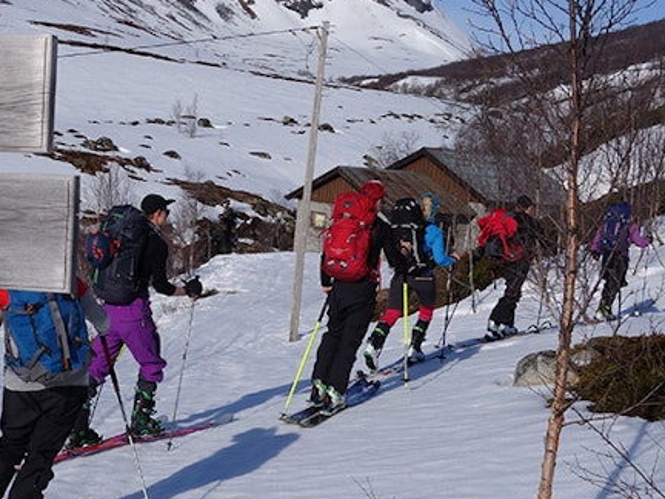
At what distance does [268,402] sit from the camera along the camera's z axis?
10733mm

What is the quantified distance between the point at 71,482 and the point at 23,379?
2052mm

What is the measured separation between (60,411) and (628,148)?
3.28 meters

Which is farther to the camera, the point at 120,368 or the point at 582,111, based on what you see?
the point at 120,368

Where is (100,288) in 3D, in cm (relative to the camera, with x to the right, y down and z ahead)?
(-185, 31, 804)

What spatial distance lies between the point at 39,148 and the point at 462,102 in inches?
159

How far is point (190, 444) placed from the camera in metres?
8.80

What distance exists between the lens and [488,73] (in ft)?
17.1

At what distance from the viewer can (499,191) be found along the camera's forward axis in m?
9.08

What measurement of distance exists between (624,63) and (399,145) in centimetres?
5931

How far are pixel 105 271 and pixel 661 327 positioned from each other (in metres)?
6.28

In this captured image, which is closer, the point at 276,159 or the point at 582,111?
the point at 582,111

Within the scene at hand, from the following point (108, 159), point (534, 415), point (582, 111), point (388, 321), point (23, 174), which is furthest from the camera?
point (108, 159)

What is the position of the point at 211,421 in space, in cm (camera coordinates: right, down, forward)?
(-117, 165, 982)

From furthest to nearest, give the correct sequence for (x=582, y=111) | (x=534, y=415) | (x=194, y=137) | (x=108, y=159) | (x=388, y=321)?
1. (x=194, y=137)
2. (x=108, y=159)
3. (x=388, y=321)
4. (x=534, y=415)
5. (x=582, y=111)

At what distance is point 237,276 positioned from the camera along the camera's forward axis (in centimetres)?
2548

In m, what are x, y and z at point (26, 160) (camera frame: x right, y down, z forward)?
(-11.09, -3.22, 36.21)

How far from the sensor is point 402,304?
11593 mm

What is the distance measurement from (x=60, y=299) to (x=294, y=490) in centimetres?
238

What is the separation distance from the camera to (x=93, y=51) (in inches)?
3013

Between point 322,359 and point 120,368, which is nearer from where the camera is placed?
point 322,359

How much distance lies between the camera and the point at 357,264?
901 centimetres

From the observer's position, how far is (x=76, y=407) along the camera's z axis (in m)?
5.76
